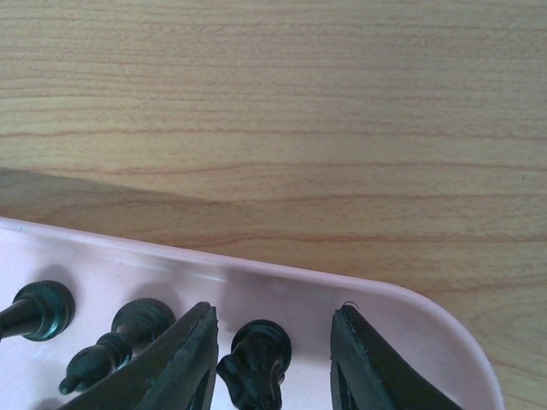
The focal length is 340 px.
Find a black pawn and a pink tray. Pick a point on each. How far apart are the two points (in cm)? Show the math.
Black pawn: pixel (145, 318), depth: about 9.7 cm
Pink tray: pixel (107, 271), depth: about 10.8 cm
Gap in the image plane: about 2.0 cm
Depth gap = 10.8 - 9.7 = 1.1 cm
Distance = sqrt(gap in the image plane^2 + depth gap^2) = sqrt(2.0^2 + 1.1^2) = 2.3 cm
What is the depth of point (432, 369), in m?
0.094
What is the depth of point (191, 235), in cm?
10.8
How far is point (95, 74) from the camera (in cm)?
11.5
